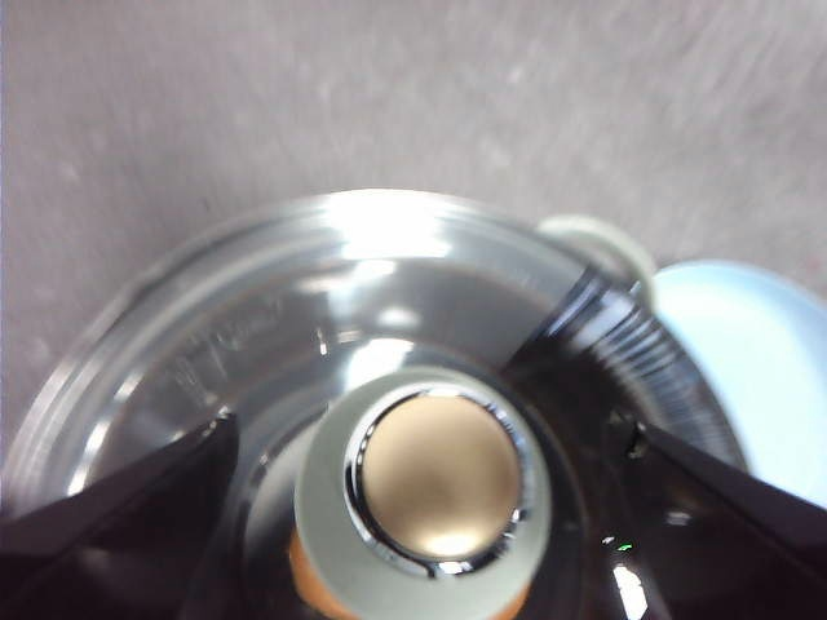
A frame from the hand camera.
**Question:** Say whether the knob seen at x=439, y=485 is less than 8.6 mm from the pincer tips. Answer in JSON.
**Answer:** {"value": false}

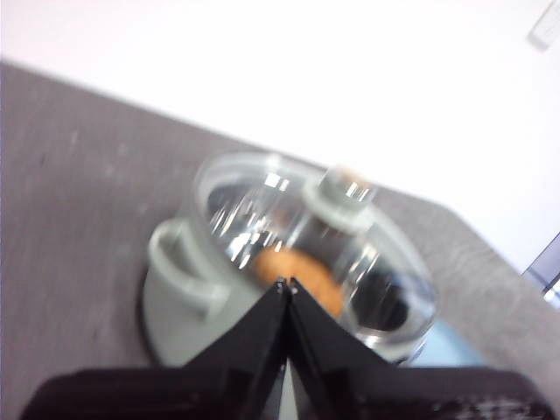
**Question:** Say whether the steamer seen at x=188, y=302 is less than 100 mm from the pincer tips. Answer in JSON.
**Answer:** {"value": false}

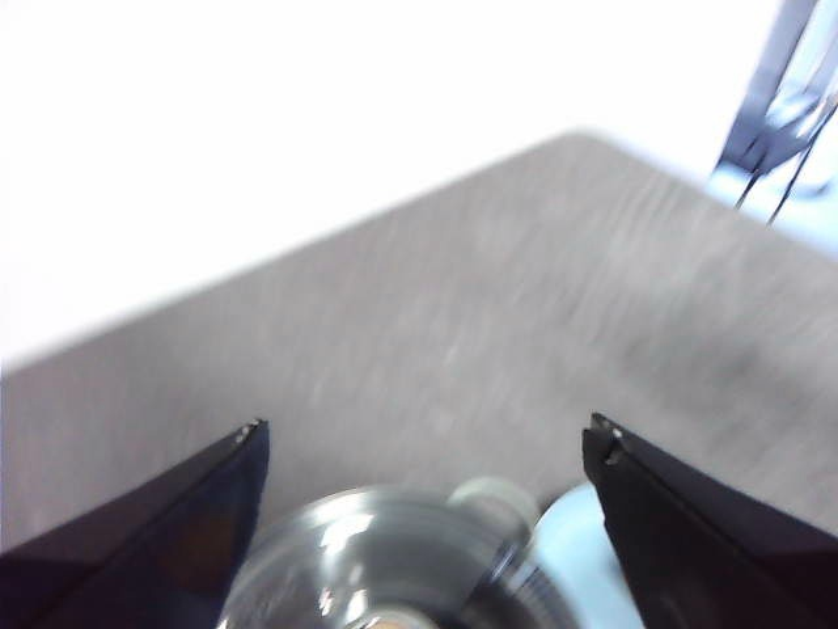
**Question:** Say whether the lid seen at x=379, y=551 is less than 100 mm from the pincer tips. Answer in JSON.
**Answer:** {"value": false}

